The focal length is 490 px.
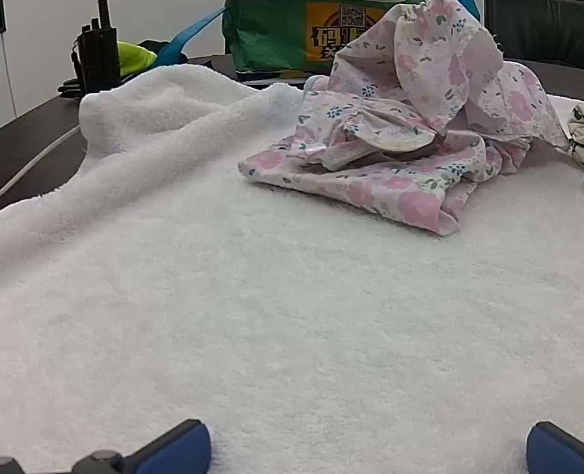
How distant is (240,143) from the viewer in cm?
38.5

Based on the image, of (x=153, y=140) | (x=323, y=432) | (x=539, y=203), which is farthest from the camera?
(x=153, y=140)

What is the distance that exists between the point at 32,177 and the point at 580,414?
46.2cm

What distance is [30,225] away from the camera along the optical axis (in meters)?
0.270

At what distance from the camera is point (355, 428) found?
14.9 centimetres

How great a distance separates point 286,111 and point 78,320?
0.936 ft

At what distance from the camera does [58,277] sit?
0.245 meters

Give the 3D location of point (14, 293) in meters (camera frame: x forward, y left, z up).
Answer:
(0.237, 0.155, -0.025)

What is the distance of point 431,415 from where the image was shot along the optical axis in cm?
14.9

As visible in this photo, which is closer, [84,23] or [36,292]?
[36,292]

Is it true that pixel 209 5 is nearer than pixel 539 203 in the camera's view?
No

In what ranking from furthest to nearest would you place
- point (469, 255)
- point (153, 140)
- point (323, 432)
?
1. point (153, 140)
2. point (469, 255)
3. point (323, 432)

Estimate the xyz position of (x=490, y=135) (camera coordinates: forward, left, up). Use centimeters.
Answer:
(30.1, -12.9, 7.2)

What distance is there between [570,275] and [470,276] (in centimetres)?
5.4

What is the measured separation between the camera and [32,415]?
0.162m

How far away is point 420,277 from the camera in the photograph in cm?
22.0

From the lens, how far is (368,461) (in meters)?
0.136

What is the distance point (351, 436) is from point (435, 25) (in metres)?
0.270

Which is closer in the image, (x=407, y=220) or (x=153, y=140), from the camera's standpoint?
(x=407, y=220)

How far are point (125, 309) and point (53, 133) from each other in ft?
1.467

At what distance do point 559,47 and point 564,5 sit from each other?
6.71 inches

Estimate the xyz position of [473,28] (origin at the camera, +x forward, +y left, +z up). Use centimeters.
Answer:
(27.6, -10.9, 13.9)

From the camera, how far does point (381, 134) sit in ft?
0.937
